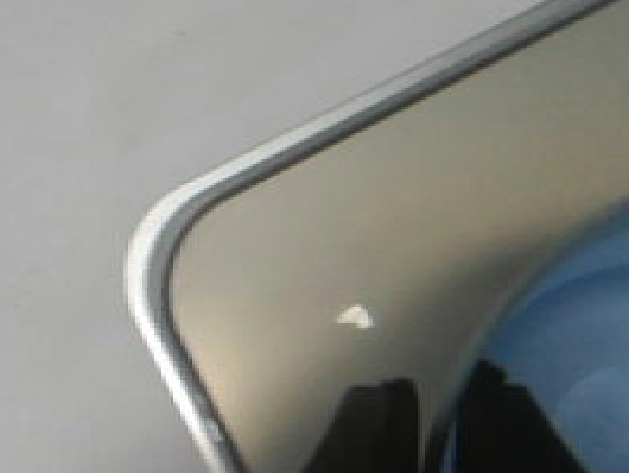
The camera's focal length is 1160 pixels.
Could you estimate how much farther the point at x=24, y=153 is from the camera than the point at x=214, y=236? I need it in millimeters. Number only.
36
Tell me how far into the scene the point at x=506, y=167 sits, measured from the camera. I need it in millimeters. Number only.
221
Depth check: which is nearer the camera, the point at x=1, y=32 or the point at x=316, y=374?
point at x=316, y=374
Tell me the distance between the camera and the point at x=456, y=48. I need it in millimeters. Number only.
246
